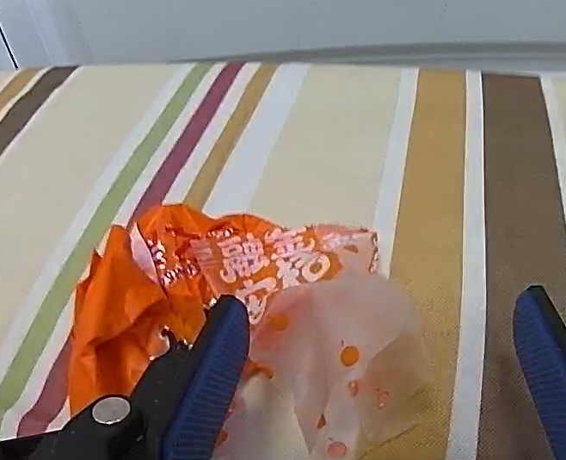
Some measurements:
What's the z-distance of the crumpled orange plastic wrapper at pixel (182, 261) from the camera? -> 14.4 centimetres
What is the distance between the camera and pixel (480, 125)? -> 21.4 centimetres
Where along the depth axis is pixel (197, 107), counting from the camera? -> 26.3 centimetres
